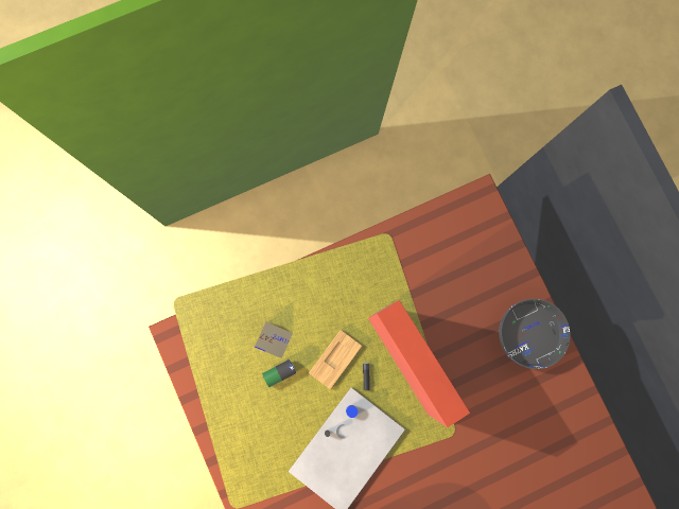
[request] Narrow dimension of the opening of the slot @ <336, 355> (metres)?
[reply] 0.022
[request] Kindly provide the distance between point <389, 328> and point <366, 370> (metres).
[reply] 0.170
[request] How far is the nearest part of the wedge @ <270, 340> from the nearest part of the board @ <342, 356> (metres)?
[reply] 0.051
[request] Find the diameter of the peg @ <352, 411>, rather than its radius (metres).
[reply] 0.019
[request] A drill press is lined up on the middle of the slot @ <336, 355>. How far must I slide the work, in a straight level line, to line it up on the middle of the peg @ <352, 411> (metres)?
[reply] 0.093
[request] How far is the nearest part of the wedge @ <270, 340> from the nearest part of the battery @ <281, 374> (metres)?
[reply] 0.011
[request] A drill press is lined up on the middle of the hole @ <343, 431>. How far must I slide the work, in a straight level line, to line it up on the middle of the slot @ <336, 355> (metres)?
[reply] 0.123
